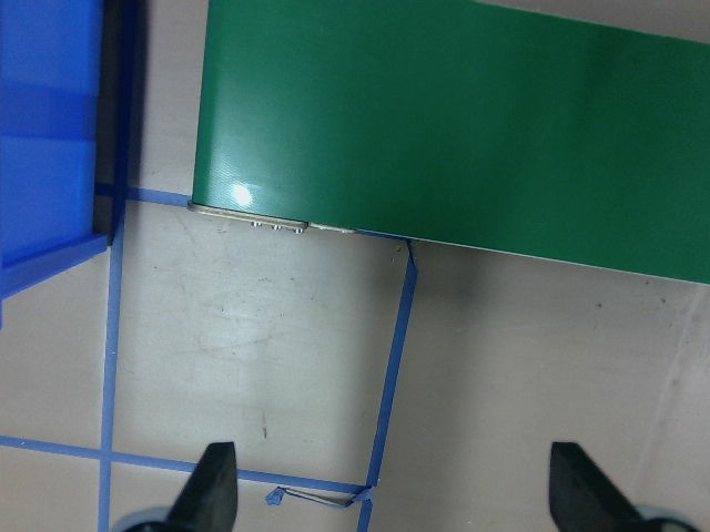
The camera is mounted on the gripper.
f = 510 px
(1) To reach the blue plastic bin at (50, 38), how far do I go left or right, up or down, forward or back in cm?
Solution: 20.1 centimetres left, 18.1 centimetres up and 17.1 centimetres forward.
